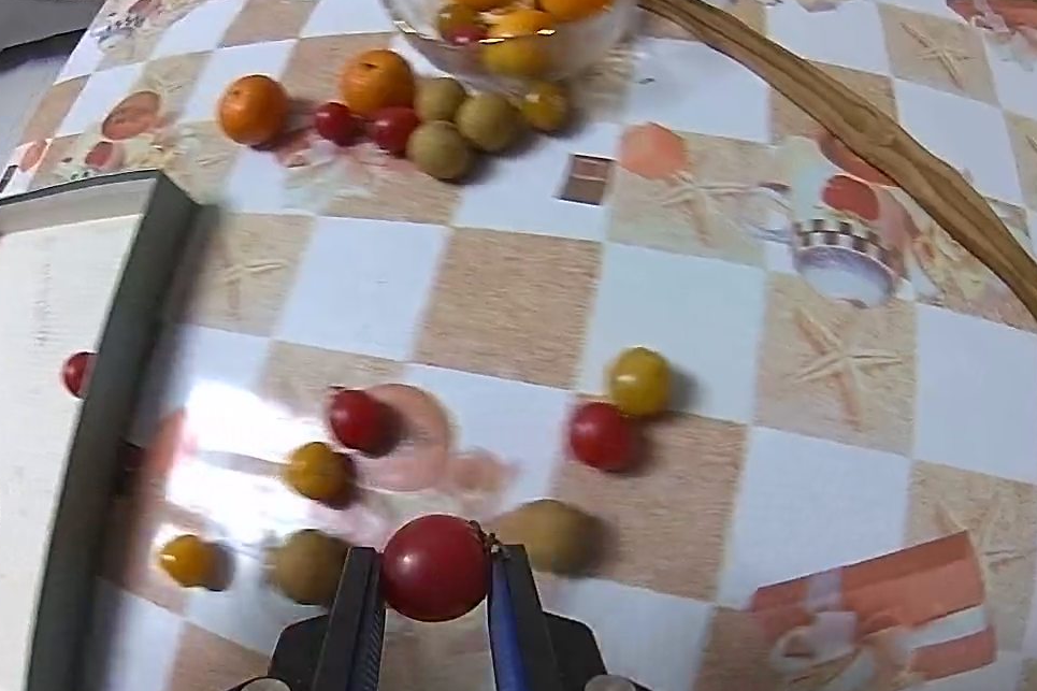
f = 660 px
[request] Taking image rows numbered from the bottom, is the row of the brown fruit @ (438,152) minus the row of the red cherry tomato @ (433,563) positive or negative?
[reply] positive
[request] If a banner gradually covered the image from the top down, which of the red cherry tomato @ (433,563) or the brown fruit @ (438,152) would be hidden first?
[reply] the brown fruit
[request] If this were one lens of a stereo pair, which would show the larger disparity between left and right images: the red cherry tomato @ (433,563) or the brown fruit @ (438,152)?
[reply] the red cherry tomato
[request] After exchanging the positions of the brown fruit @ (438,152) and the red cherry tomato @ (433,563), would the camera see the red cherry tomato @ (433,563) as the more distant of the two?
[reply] yes
